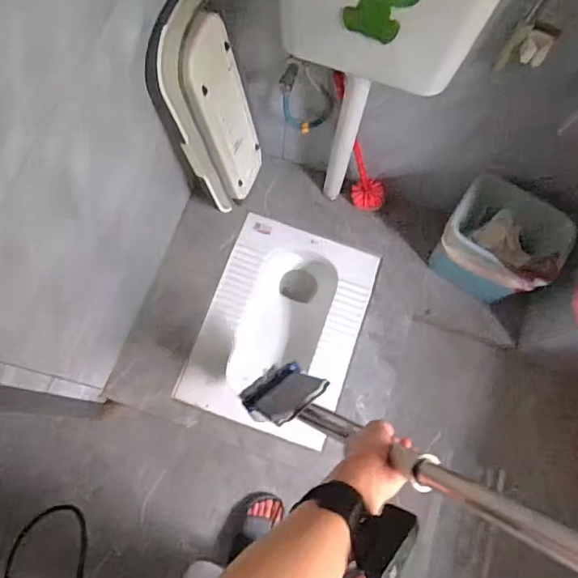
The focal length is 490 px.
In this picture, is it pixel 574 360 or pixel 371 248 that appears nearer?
pixel 574 360

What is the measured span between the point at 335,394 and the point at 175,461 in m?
0.453

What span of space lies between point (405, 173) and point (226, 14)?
599 millimetres

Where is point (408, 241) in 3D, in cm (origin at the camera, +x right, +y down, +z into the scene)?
(34.2, -13.5, 140.0)

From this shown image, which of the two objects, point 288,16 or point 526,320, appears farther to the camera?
point 526,320

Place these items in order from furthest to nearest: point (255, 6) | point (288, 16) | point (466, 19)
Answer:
point (255, 6) → point (288, 16) → point (466, 19)

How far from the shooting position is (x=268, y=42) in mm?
1160

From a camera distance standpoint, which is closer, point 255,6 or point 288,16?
point 288,16

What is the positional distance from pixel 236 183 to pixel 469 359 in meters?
0.807

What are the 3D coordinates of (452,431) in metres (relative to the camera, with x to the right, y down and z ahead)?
(0.452, 0.396, 1.355)

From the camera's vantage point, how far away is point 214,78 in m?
1.016

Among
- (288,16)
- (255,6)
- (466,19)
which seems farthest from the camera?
(255,6)

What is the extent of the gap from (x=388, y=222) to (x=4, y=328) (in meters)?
1.006

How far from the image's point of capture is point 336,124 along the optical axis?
46.08 inches

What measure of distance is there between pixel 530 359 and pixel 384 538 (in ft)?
3.540

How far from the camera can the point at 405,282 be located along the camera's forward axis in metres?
1.401

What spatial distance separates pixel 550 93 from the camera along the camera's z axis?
1.059 metres

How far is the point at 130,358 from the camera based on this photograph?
1268 millimetres

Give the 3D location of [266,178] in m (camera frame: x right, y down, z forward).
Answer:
(-0.064, -0.319, 1.412)

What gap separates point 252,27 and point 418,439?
44.61 inches

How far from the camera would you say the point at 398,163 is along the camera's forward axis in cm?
133.3

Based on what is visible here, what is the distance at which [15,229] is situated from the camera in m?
0.701

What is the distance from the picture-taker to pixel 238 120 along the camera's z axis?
1.172 metres
